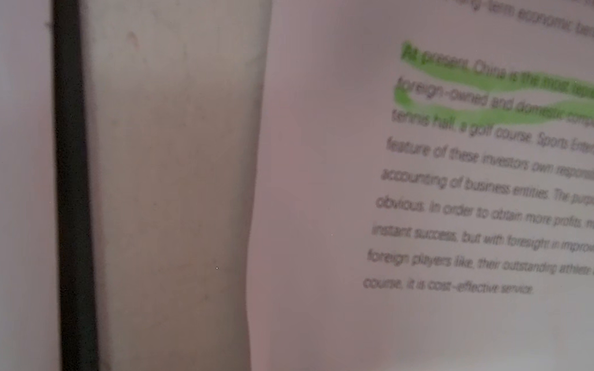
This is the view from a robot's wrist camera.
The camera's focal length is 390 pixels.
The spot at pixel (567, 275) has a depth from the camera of 12.1 cm.
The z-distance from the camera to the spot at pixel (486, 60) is 10.2 cm.
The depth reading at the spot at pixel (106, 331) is 7.7 cm.
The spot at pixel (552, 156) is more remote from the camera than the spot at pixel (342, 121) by 2.2 cm.
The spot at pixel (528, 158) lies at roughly 11.1 cm from the camera.
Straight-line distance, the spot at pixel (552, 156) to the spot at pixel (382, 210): 5.1 cm.
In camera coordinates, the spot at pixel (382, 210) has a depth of 9.7 cm.
